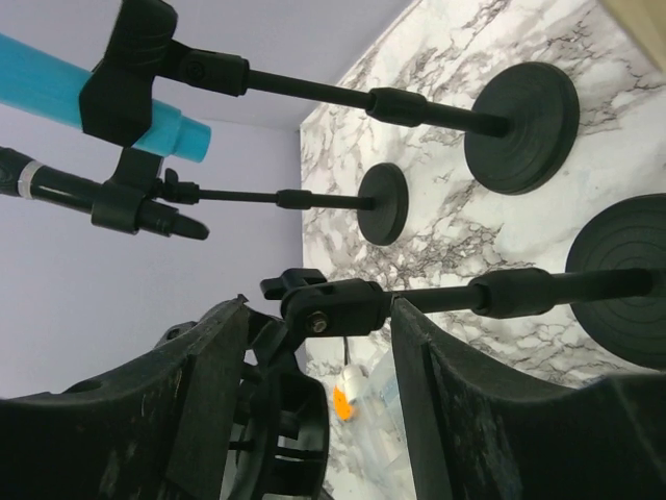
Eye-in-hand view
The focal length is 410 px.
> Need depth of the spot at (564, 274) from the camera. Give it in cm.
22.1 centimeters
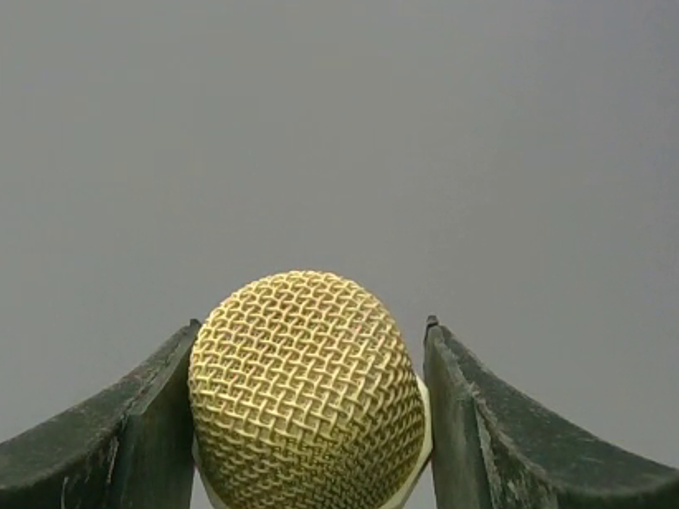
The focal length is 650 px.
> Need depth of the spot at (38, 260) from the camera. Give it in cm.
49.9 centimeters
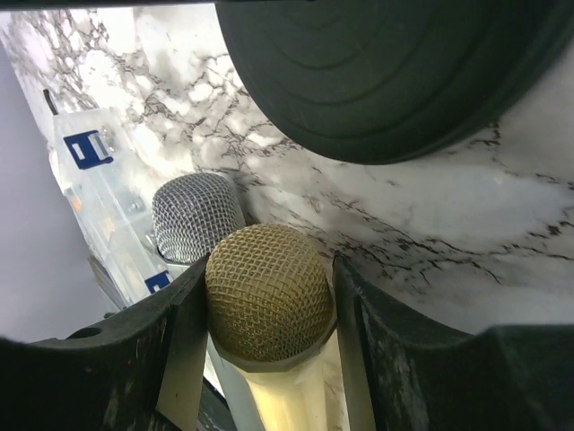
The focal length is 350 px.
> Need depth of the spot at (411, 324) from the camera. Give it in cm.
7.7 centimeters
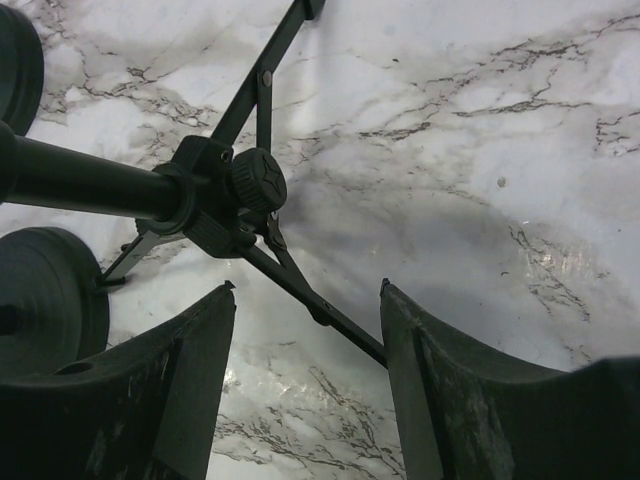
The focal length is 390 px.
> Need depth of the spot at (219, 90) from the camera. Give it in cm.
20.4 centimeters
